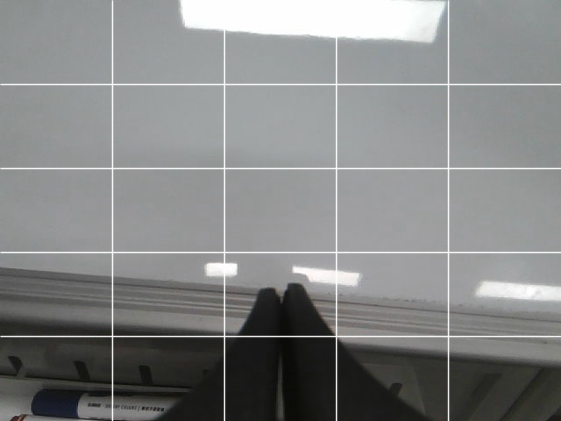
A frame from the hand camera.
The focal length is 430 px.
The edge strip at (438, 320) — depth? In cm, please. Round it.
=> About 17 centimeters
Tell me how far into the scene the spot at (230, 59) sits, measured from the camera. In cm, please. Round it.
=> About 18 centimeters
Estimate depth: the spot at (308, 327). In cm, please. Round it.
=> About 9 centimeters
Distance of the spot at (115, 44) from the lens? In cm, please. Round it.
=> About 18 centimeters
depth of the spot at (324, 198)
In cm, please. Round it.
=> About 18 centimeters
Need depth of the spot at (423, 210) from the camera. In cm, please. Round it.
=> About 18 centimeters
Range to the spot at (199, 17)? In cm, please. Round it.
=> About 18 centimeters
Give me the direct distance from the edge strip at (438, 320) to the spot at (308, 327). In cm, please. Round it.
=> About 10 centimeters
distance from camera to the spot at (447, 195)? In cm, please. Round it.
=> About 19 centimeters
